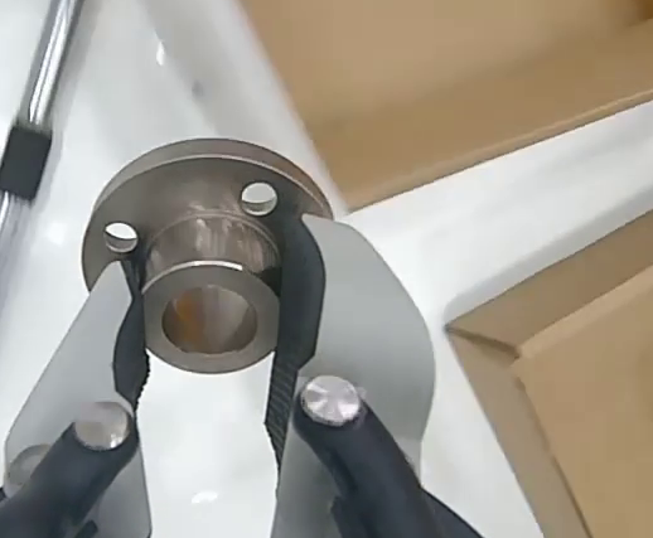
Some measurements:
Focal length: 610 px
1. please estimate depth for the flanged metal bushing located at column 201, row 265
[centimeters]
About 11 centimeters
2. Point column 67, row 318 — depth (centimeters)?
About 27 centimeters
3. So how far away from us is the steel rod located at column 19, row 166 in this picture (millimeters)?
About 247 millimeters
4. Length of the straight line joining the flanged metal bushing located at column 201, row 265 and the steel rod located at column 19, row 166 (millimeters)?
About 179 millimeters
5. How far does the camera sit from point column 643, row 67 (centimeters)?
About 27 centimeters
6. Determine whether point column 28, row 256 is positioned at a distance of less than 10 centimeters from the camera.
No
